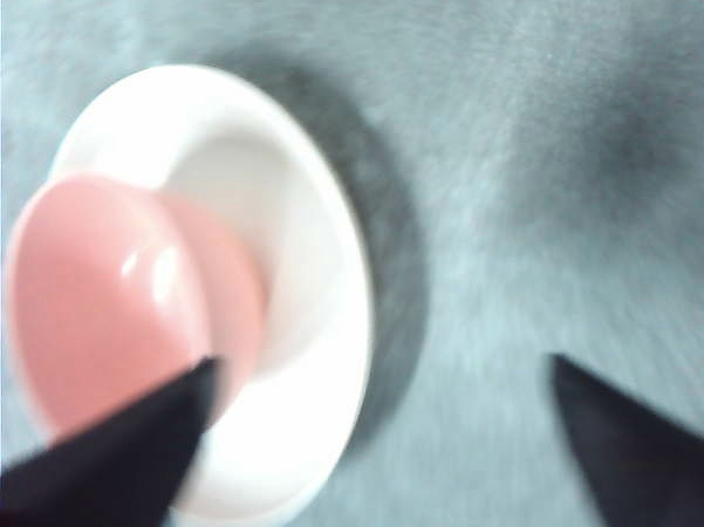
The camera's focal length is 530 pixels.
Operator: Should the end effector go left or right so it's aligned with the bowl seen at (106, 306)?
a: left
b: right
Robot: a
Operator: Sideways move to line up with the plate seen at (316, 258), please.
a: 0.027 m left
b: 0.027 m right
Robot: a
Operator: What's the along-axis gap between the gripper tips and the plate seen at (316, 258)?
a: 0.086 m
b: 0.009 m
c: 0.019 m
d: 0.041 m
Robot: a
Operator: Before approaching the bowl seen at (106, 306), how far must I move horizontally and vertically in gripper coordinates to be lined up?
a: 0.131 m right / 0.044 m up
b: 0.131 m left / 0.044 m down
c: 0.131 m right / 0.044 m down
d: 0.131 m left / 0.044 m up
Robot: b
